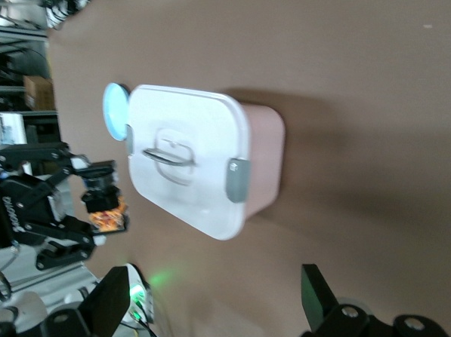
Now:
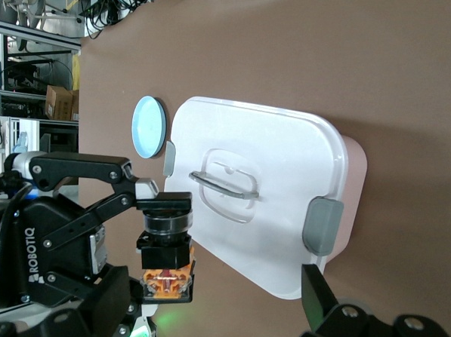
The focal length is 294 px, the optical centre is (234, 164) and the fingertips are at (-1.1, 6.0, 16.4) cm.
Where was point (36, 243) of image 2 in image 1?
[14, 206]
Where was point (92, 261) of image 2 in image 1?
[54, 213]
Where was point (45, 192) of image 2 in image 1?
[11, 172]
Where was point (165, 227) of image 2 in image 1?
[97, 184]
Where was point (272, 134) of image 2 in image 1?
[196, 112]
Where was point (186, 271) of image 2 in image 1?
[117, 211]
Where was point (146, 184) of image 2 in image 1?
[79, 158]
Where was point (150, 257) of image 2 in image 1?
[92, 205]
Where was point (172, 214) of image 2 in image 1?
[101, 176]
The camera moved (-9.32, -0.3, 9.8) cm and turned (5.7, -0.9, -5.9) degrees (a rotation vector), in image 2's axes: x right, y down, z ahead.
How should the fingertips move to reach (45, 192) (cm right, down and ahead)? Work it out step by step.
Same point in image 1: (11, 172)
Lens distortion: small, but the shift is too small to rely on once the turn is undone
Depth ≈ 20.4 cm
Right of the camera ≈ -13.3 cm
Down from the camera ≈ 2.0 cm
From the fingertips = (right, down, depth) - fingertips = (-13.3, 2.0, 20.4) - (-1.1, 6.0, 16.4) = (-12.2, -4.0, 4.0) cm
Between the fingers? no
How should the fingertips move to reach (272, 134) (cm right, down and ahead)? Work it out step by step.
Same point in image 1: (196, 112)
Lens distortion: small
Corrected for the turn = (196, 112) rotated by (-5.7, 0.9, 5.9) degrees = (205, 138)
Shift in x = 205 - 272 = -67 px
Pixels from centre = 205 - 234 = -29 px
Depth = (focal length * move right - pixels from centre * move ahead) / shift = (294 * (-9.32) - (-29) * 9.8) / (-67) = (-2740.08 - (-284.2)) / (-67) = -2455.88 / (-67) = 36.7 cm
Right of the camera = (x - centre x) * depth / focal length = (272 - 234) * 36.7 / 294 = 4.7 cm
Down from the camera = (y - centre y) * depth / focal length = (134 - 164) * 36.7 / 294 = -3.7 cm
From the fingertips = (right, down, depth) - fingertips = (4.7, -3.7, 36.7) - (-1.1, 6.0, 16.4) = (5.8, -9.7, 20.3) cm
Between the fingers? no
